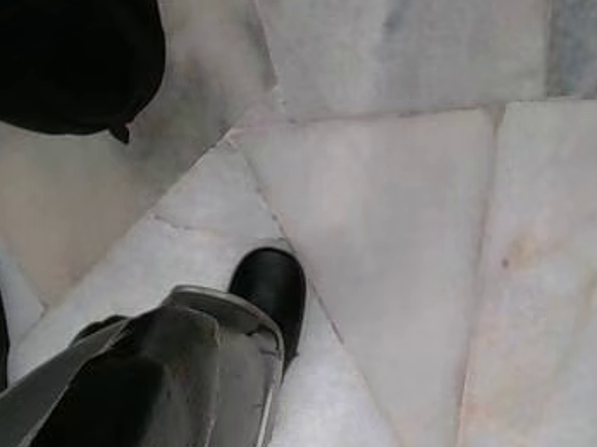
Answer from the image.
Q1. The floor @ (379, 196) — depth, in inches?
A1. 25.0 inches.

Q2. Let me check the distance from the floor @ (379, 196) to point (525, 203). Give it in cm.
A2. 13.5 centimeters.

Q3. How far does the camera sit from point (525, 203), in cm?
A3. 62.9 centimeters.

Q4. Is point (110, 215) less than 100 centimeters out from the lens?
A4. Yes.

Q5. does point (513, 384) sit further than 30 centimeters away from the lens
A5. Yes.

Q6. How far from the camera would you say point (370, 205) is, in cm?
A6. 63.5 centimeters.

